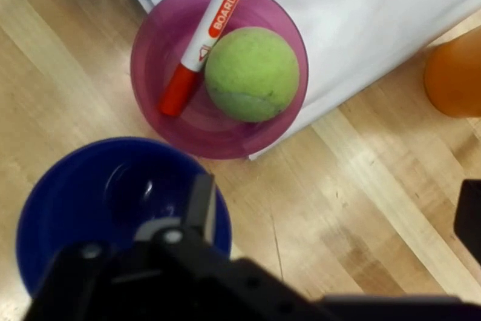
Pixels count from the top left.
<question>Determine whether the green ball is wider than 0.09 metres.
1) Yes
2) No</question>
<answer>2</answer>
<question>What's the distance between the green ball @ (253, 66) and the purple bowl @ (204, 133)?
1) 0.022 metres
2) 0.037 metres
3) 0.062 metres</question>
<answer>3</answer>
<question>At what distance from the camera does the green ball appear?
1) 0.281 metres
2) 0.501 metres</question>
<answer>1</answer>
